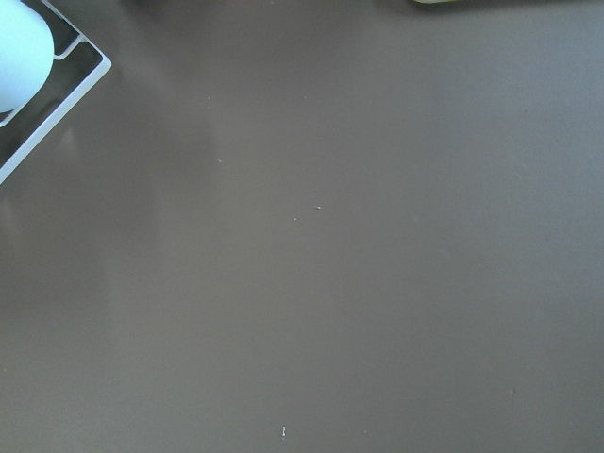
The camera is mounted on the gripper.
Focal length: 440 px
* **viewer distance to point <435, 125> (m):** 0.374
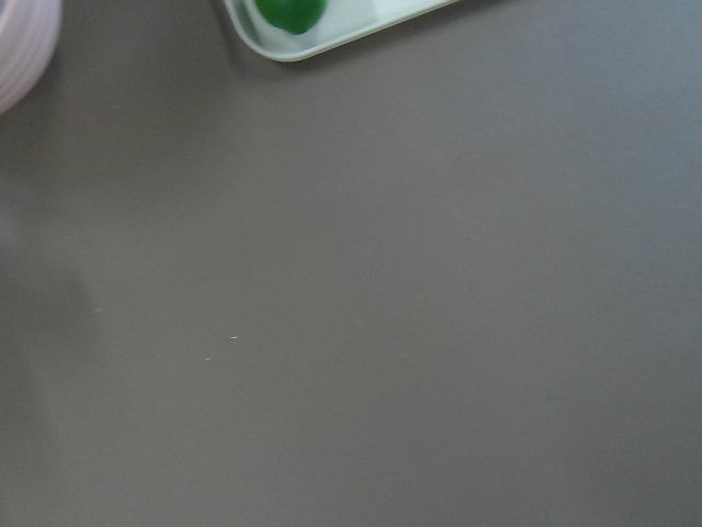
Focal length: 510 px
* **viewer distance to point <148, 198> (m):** 0.340
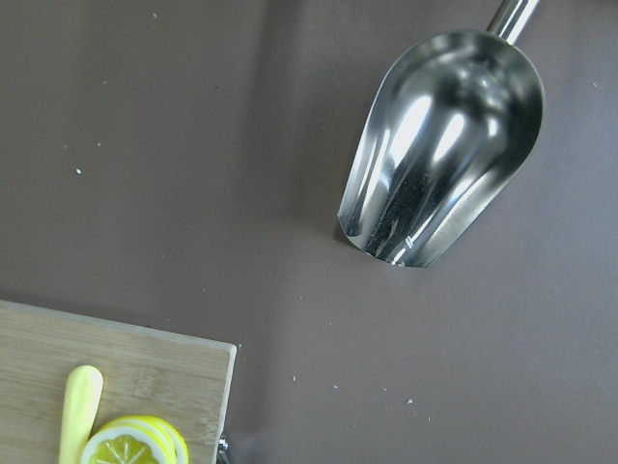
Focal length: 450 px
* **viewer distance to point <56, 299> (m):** 0.312
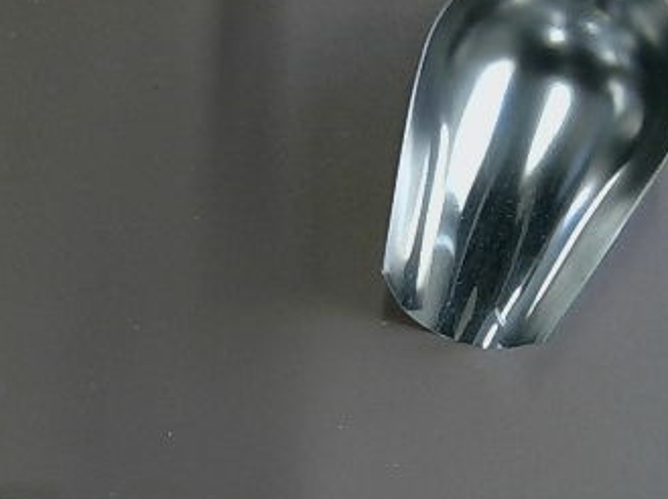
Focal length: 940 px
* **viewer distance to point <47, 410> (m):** 0.376
